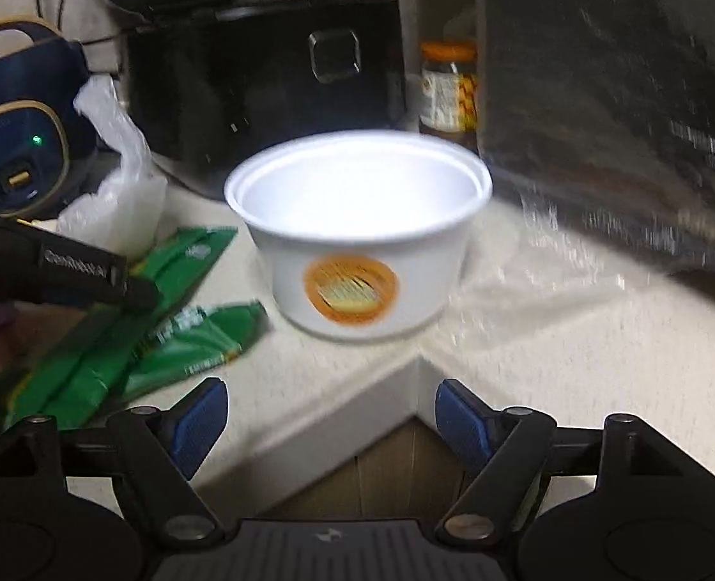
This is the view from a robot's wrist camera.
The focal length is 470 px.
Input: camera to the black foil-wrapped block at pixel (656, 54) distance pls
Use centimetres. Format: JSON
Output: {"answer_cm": 21.7}
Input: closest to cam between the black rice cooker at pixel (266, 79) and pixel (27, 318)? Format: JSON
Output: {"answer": "pixel (27, 318)"}
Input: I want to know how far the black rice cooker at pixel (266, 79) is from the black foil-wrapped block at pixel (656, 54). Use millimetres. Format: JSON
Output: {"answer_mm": 285}
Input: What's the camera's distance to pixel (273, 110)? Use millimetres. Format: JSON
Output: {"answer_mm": 365}
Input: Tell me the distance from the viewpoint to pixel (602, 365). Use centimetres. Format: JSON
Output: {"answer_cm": 24.0}
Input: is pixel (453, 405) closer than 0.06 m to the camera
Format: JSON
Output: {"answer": false}
